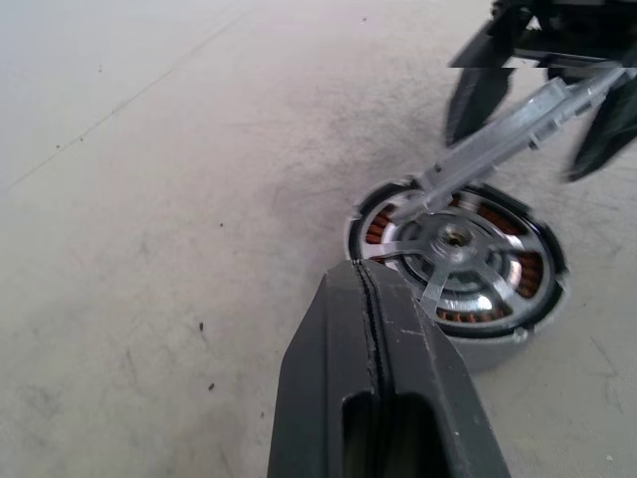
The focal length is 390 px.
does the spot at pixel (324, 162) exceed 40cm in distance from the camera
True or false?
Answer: False
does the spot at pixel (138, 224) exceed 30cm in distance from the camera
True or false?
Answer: False
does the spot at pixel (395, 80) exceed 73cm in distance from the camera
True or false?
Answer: False
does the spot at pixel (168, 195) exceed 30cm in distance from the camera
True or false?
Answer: False
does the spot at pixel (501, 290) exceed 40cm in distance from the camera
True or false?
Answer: False
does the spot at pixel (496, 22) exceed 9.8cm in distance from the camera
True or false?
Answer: True
